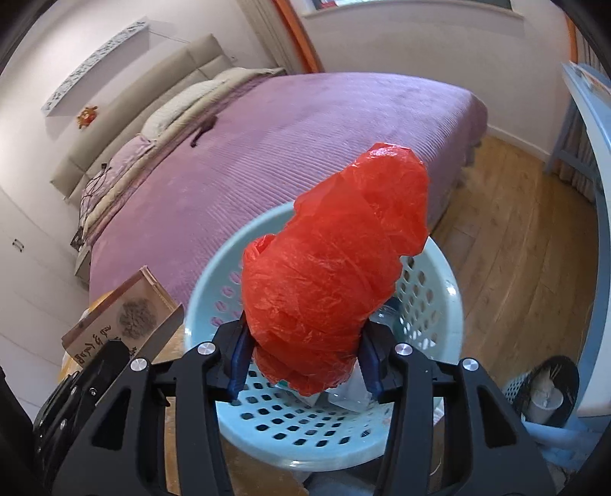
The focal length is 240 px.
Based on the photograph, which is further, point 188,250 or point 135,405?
point 188,250

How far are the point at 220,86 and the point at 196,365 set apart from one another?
1.726 meters

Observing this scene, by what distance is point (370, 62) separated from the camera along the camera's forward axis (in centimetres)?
127.1

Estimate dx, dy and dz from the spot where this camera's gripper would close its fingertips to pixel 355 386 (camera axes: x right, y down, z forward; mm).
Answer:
(59, 129, 112)

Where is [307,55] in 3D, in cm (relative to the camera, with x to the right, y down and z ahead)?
(1.5, -165.3, 151.8)

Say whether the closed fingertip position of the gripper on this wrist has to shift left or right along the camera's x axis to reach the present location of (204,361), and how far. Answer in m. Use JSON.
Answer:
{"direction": "left", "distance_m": 0.035}

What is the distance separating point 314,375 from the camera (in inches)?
3.69

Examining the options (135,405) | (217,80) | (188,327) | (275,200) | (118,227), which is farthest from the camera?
(217,80)

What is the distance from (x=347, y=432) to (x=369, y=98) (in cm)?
90.1

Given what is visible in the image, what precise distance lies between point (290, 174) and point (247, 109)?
76.0 cm

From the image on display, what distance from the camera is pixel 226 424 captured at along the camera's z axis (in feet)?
0.508

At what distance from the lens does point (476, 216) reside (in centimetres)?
83.9

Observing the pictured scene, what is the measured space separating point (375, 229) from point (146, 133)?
1.720m

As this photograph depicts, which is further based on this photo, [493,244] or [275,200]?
[493,244]

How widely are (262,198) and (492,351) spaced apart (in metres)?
0.894

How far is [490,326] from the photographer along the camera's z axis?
24.08 inches

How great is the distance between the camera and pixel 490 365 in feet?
1.775

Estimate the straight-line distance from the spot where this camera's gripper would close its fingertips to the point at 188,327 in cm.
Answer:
16.6

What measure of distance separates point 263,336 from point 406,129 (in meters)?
0.645

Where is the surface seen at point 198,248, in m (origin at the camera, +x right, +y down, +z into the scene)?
(-0.277, 0.003, 0.563)

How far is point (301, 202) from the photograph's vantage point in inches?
3.74

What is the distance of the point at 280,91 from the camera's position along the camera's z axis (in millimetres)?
1052

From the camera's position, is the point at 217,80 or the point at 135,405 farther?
the point at 217,80

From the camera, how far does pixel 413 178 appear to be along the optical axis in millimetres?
94

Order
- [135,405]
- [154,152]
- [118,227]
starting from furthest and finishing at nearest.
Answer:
1. [154,152]
2. [118,227]
3. [135,405]

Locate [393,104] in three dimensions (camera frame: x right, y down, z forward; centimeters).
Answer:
(28.8, -47.1, 63.0)

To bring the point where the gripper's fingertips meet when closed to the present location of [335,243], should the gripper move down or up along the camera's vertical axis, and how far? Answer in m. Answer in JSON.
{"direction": "up", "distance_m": 0.038}
